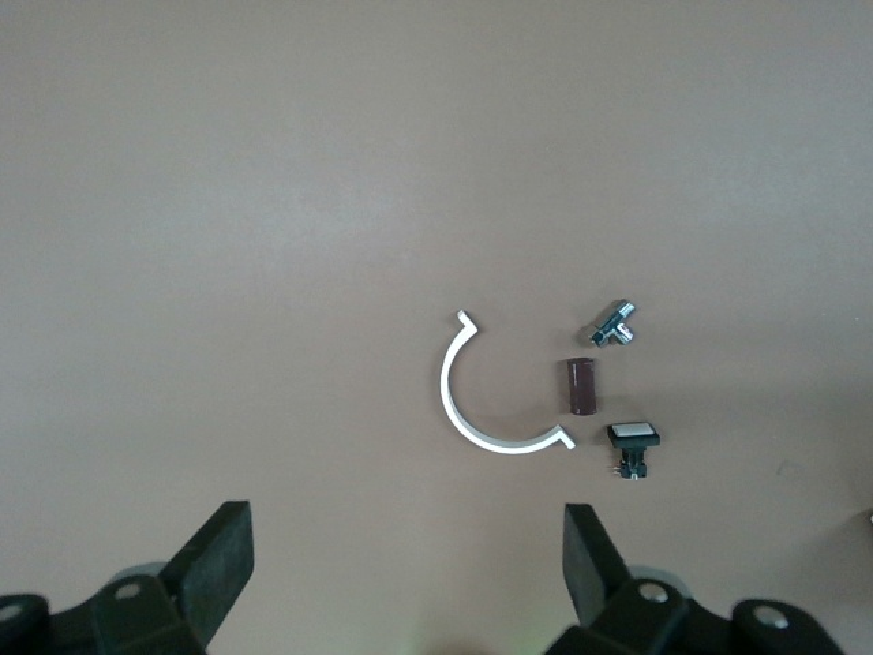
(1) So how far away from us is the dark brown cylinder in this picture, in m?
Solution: 0.587
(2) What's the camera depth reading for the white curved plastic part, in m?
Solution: 0.604
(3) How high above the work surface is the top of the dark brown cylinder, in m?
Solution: 0.024
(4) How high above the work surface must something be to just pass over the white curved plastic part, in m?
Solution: 0.025
